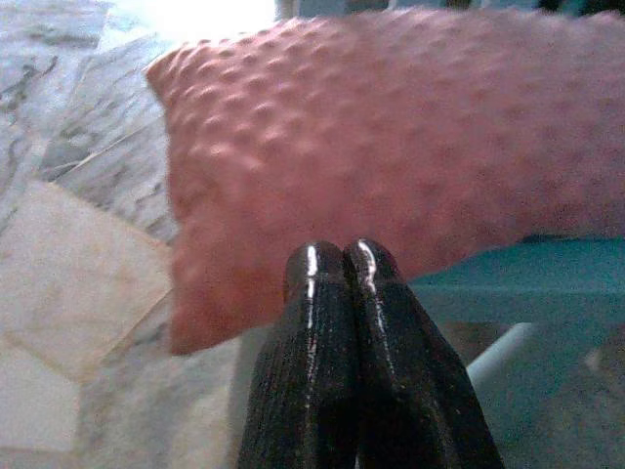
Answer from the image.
- Work out how far point <19, 288> is from the camera's viewpoint.
A. 115 centimetres B. 57 centimetres
- B. 57 centimetres
- Has point <24, 236> got more than 26 centimetres of space between it and the camera?
A. No B. Yes
- B. Yes
- Say the depth of point <410, 328>.
A. 3 centimetres B. 31 centimetres C. 7 centimetres D. 14 centimetres
- C. 7 centimetres
- In this picture, how far from the camera is point <444, 104>?
A. 22 centimetres B. 32 centimetres
- A. 22 centimetres
- Which has the lower depth value, point <201, 233> or point <426, 47>?
A. point <201, 233> B. point <426, 47>
- A. point <201, 233>
- What depth would a depth sensor at the camera report for point <378, 104>?
A. 14 centimetres B. 22 centimetres
- B. 22 centimetres
- How far from point <378, 104> is point <426, 47>?
A. 4 centimetres B. 7 centimetres C. 3 centimetres
- B. 7 centimetres
